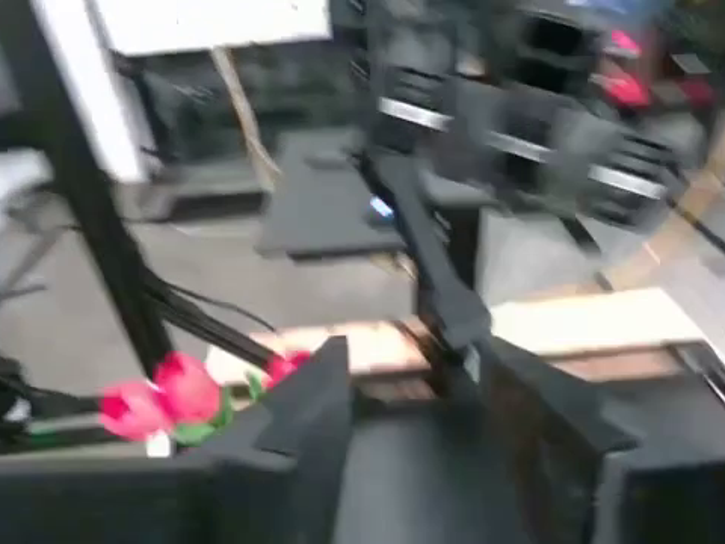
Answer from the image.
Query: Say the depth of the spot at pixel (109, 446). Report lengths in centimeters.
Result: ~65.5 cm
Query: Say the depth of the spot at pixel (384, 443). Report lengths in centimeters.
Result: ~63.0 cm
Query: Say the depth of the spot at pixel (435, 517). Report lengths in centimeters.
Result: ~54.4 cm
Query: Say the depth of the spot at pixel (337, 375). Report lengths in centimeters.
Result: ~8.4 cm
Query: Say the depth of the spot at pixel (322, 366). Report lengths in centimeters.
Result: ~8.6 cm
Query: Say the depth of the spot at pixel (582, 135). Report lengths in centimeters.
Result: ~26.4 cm
